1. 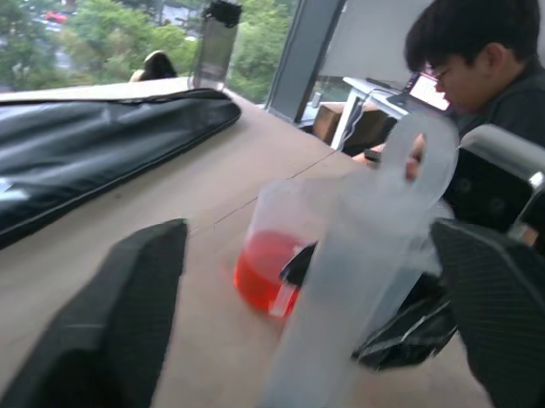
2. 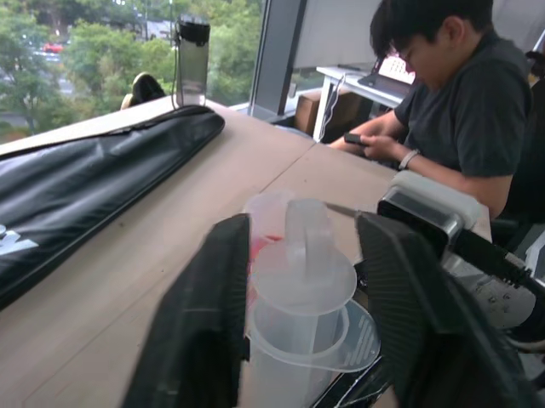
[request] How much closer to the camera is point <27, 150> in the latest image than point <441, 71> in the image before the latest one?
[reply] 38.7 cm
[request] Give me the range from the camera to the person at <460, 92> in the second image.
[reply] 77.5 cm
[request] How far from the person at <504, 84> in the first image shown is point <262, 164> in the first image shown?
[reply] 57.6 cm
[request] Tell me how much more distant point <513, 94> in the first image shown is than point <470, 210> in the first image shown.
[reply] 59.9 cm
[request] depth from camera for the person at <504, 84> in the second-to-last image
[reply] 79.4 cm
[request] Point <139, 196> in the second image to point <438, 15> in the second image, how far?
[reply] 72.3 cm
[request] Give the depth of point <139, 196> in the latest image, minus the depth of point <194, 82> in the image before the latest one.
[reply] -25.5 cm
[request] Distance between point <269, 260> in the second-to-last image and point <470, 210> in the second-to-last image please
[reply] 20.3 cm
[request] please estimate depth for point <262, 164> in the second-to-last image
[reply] 59.3 cm
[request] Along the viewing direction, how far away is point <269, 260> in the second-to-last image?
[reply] 34.5 cm
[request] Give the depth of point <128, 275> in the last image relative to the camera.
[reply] 36.7 cm
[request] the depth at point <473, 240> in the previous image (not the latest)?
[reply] 8.2 cm
